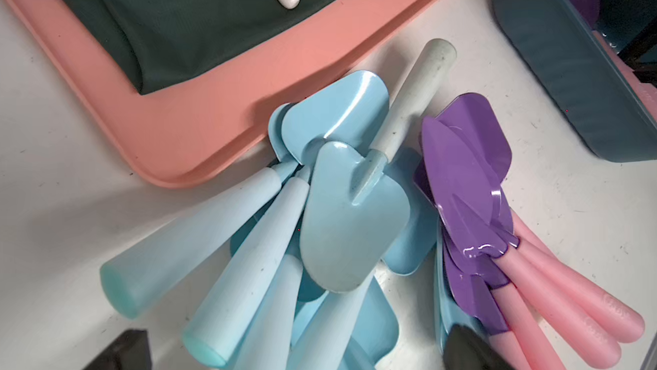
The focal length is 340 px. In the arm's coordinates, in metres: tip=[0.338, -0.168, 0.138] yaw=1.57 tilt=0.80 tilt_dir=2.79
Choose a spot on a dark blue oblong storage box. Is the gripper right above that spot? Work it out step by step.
Dark blue oblong storage box: at (545, 29)
Going straight down, the gripper lands at: (248, 304)
Error right in the image ~ 0.266 m
Error up in the image ~ 0.203 m
Image right, in the arm's axes = (cos(yaw), sin(yaw)) = (cos(1.57), sin(1.57)) = (0.001, 1.000)
Image up, in the arm's axes = (-sin(yaw), cos(yaw)) = (-1.000, 0.001)
Move = error right * image right + error up * image up = 0.266 * (0.001, 1.000) + 0.203 * (-1.000, 0.001) = (-0.203, 0.266) m
New position = tip + move = (0.338, -0.168) + (-0.203, 0.266) = (0.135, 0.098) m
Distance to move = sqrt((-0.203)**2 + 0.266**2) = 0.335 m
Lined up (within 0.02 m)? 0.335 >= 0.02, so no
